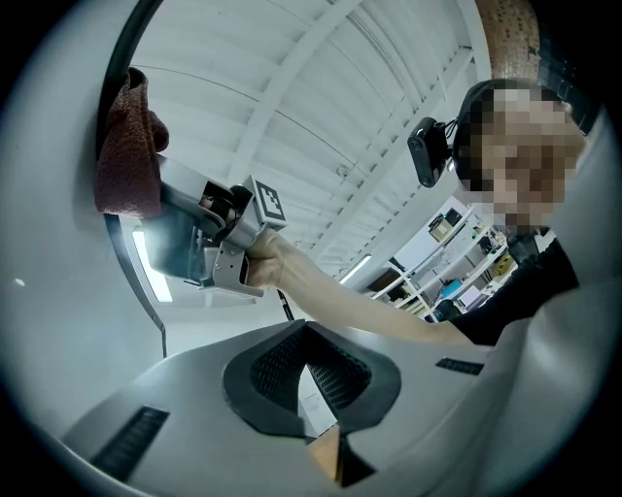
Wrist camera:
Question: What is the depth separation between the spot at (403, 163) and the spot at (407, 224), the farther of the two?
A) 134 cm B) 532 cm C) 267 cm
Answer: A

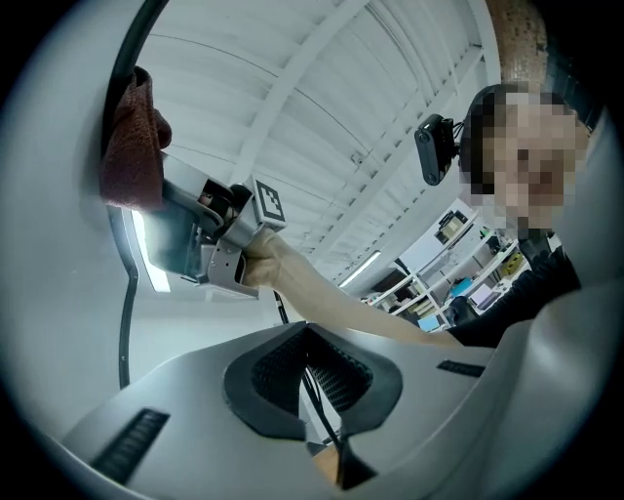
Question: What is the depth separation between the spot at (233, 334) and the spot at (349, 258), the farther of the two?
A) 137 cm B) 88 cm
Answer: A

